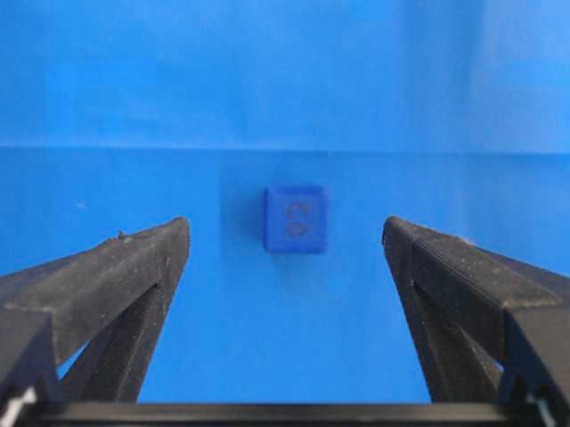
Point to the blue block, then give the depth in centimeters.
(294, 220), 34 cm
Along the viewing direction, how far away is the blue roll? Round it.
Blue roll not visible.
